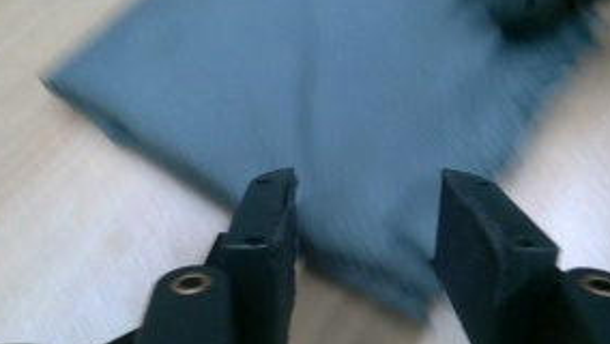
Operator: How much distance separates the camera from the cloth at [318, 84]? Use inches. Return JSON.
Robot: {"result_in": 5.1}
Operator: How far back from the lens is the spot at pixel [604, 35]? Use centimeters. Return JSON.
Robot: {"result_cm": 15.0}
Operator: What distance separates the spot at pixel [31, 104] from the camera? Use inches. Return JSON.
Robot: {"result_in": 5.5}
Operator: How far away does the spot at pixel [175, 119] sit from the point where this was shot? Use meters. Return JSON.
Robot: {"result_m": 0.122}
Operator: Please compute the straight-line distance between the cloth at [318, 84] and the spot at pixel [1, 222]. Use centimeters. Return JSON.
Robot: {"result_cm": 9.2}
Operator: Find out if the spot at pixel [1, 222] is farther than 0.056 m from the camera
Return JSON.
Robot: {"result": true}
